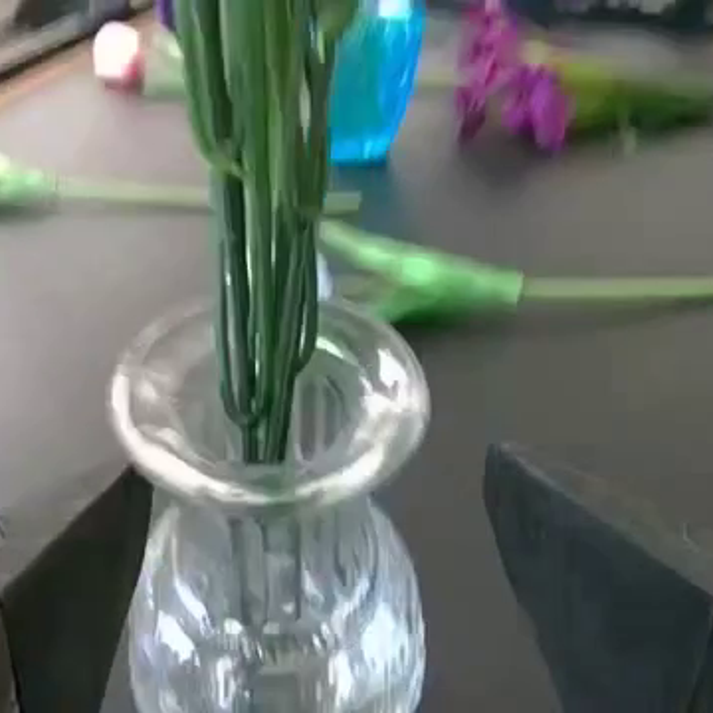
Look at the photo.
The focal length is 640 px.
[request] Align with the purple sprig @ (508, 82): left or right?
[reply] right
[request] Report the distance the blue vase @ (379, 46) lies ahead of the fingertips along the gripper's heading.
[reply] approx. 32.3cm
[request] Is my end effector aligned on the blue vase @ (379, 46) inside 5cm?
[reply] no
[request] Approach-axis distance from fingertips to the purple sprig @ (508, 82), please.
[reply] approx. 36.7cm
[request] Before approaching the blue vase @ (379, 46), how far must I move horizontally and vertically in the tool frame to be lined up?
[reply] 5.5cm right, 10.2cm up
